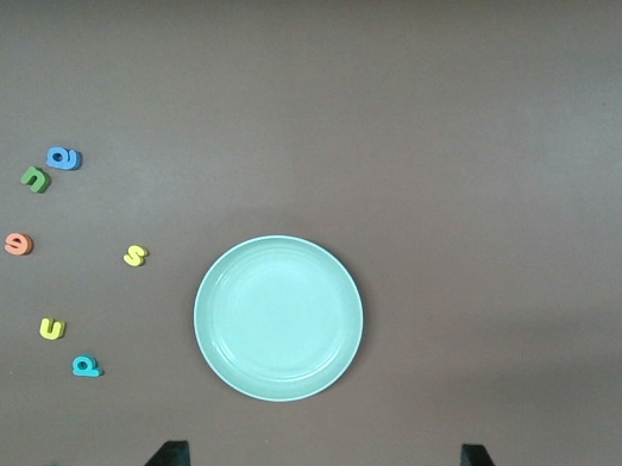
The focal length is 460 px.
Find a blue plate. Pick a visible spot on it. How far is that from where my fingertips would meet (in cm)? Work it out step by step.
Where the fingertips would meet: at (329, 454), depth ≈ 16.4 cm
Blue plate: at (278, 306), depth ≈ 56.0 cm
Ahead = object depth - fingertip depth = 56.0 - 16.4 = 39.6 cm
Right of the fingertips ≈ -8.7 cm
Down from the fingertips ≈ -3.7 cm
Straight-line distance = sqrt(ahead^2 + right^2 + down^2) = sqrt(39.6^2 + (-8.7)^2 + (-3.7)^2) = 40.7 cm
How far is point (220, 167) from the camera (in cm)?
54.3
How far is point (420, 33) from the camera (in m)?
0.530
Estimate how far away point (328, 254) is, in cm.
53.4
